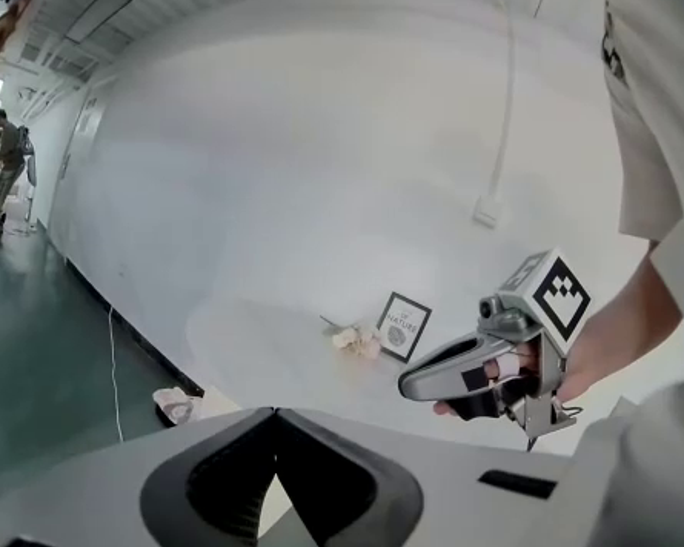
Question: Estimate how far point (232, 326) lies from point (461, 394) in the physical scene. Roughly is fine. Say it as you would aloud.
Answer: forty-six centimetres

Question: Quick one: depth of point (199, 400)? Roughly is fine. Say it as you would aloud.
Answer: ninety-one centimetres

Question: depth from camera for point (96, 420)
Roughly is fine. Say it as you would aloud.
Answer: fifty-three centimetres

